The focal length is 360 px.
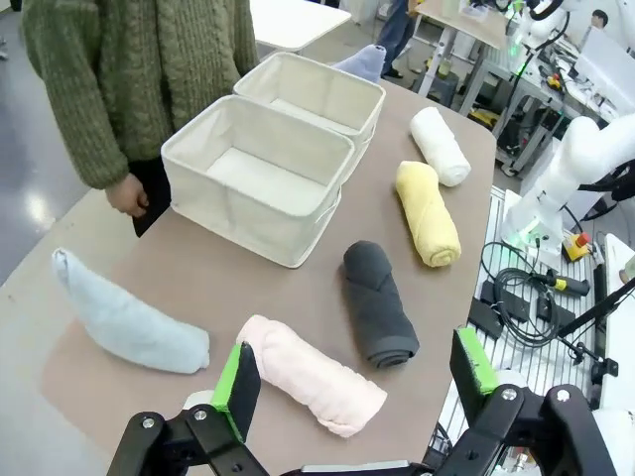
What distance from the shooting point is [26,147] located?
1793 mm

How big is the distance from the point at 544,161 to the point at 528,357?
1833 mm

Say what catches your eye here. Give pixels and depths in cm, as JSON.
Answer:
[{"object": "pink towel", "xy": [313, 372], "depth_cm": 44.6}]

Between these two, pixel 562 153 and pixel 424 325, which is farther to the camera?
pixel 562 153

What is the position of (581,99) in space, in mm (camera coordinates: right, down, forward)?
(1651, -884, 1667)

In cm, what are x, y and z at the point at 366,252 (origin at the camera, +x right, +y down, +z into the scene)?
(8.4, 1.6, 58.3)

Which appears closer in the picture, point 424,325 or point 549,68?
point 424,325

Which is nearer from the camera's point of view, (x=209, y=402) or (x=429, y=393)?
(x=209, y=402)

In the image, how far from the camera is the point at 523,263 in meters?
0.914

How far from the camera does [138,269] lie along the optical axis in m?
0.566

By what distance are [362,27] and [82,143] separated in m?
3.850

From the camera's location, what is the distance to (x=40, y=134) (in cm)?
187.2

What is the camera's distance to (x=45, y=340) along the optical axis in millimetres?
1199

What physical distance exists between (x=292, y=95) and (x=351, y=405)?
0.732 m

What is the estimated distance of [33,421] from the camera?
0.995 meters

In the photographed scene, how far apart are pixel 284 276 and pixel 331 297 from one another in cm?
8.9

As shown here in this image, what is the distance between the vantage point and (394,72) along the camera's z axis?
3.006 m

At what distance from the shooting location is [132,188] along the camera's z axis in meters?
0.642
